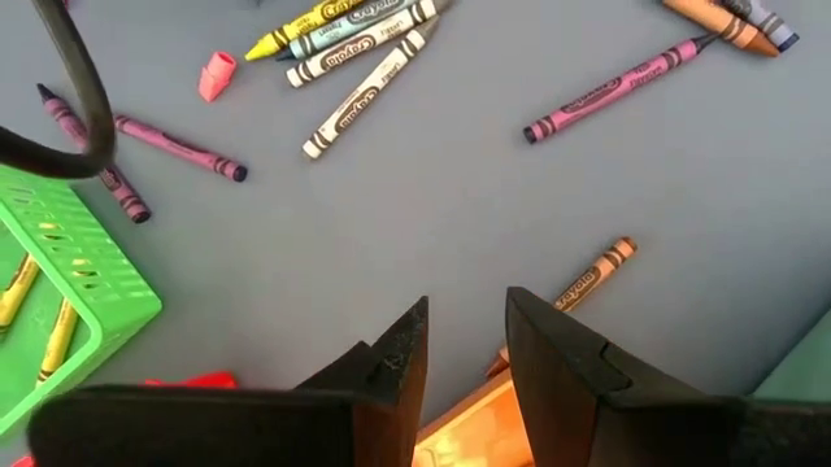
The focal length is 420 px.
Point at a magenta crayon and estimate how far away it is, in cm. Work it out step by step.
Location: (653, 69)
Edge pixels: (526, 138), (715, 34)
Span in the image = sqrt((715 - 526)^2 + (138 - 34)^2) = 216 px
Physical span ≈ 9.3 cm
Distance from the camera = focal length * physical span / span in the image = 420 * 9.3 / 216 = 18.1 cm
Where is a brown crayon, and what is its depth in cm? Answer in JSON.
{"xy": [618, 253], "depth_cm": 18.9}
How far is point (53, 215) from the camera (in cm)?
19.3
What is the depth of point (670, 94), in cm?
18.9
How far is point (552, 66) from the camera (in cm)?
19.5
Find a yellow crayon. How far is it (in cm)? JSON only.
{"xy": [307, 21], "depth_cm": 20.1}
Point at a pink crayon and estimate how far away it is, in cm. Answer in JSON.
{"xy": [59, 109], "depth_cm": 21.9}
